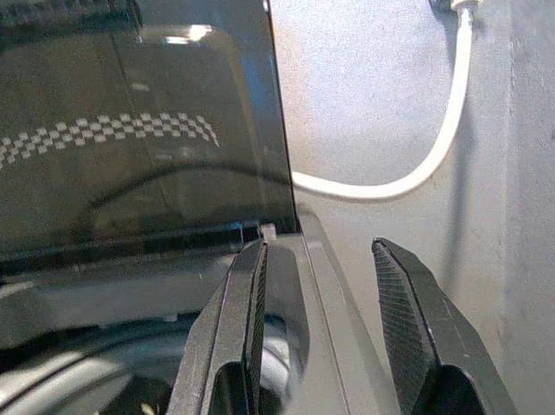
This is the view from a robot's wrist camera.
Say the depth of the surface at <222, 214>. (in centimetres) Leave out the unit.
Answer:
43.6
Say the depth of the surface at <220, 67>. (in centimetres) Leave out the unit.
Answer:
38.1
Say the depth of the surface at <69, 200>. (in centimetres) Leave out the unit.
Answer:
44.3
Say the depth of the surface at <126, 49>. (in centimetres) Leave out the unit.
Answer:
38.0
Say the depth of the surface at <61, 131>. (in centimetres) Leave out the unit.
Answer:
41.1
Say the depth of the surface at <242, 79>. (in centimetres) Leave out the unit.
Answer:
38.3
